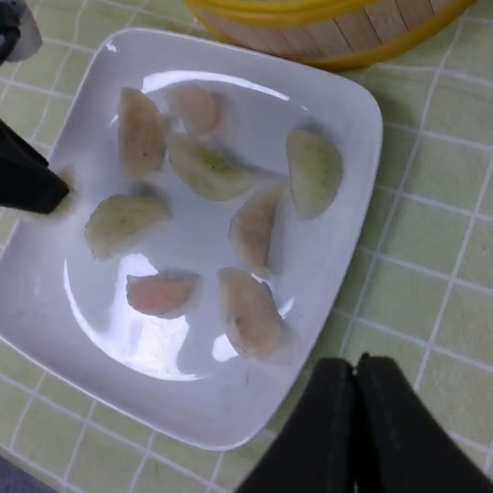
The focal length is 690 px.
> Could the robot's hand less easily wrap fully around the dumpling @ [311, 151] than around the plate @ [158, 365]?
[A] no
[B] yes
A
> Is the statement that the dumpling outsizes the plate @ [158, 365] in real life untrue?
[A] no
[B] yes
B
